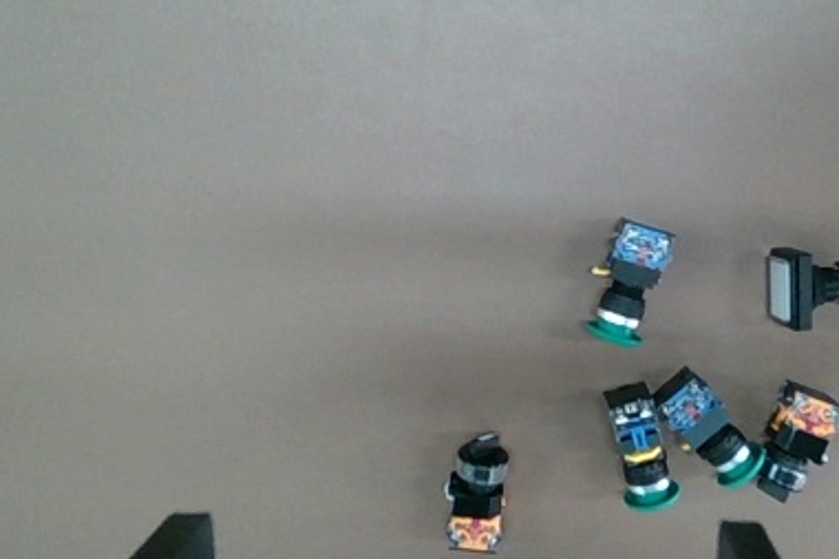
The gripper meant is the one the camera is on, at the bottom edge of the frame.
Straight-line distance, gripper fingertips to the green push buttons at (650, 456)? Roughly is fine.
409 mm
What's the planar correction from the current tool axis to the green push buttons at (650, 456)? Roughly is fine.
91 mm to the right and 133 mm down
